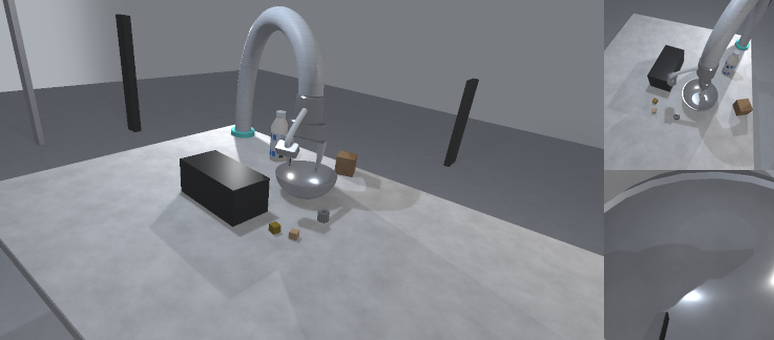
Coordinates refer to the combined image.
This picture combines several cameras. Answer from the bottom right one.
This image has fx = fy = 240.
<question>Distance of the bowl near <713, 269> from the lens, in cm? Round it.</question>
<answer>21 cm from the camera.</answer>
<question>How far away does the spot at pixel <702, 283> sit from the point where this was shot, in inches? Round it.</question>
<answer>9 in from the camera.</answer>
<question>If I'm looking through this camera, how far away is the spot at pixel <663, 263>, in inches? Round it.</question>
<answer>The spot at pixel <663, 263> sits about 8 in away.</answer>
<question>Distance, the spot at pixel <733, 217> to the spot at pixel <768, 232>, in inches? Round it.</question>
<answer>1 in</answer>
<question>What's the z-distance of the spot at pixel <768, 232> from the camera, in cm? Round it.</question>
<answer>It's roughly 17 cm from the lens.</answer>
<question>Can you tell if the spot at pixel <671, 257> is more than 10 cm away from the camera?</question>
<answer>Yes.</answer>
